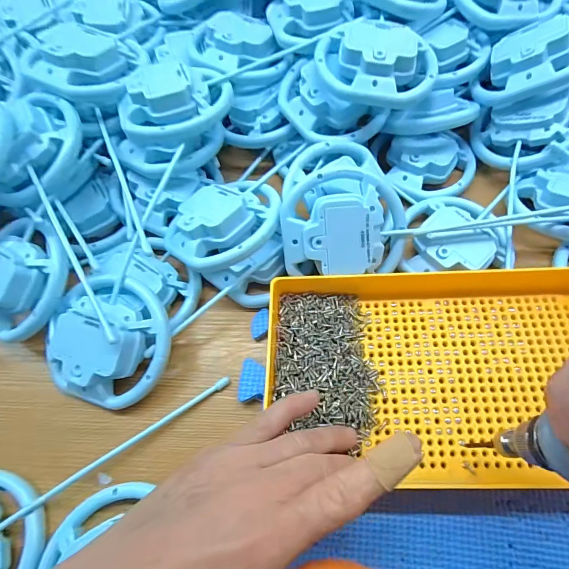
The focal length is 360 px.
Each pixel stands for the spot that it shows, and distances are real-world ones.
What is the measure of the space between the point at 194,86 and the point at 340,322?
0.775ft

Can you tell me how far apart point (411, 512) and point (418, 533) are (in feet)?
0.04

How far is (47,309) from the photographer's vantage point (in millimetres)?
300

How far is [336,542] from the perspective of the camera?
0.22 meters

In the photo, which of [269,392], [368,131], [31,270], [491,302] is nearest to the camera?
[269,392]

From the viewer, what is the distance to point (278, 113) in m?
0.37

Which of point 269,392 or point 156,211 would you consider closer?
point 269,392

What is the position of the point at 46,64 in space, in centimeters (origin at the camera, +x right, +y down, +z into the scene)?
(-20.6, -19.2, 34.6)

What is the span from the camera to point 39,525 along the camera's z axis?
255 millimetres

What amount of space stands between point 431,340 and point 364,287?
2.69 inches

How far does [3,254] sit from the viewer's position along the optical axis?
1.009 ft

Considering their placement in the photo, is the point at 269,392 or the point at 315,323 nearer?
the point at 269,392

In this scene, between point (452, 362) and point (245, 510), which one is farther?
point (452, 362)

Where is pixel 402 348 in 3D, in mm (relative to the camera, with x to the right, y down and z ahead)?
(91, 49, 265)

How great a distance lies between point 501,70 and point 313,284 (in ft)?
0.85

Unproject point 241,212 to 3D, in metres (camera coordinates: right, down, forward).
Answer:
(-0.034, -0.057, 0.296)

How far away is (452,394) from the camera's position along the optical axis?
24.3 centimetres

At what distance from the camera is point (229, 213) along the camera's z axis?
288mm

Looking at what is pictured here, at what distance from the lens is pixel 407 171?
34.2cm

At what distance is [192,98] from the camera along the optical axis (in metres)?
0.32

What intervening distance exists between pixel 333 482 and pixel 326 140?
28.2 centimetres

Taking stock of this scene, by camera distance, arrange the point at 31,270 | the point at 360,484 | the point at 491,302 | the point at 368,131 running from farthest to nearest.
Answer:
1. the point at 368,131
2. the point at 31,270
3. the point at 491,302
4. the point at 360,484

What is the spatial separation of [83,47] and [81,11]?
0.343 ft
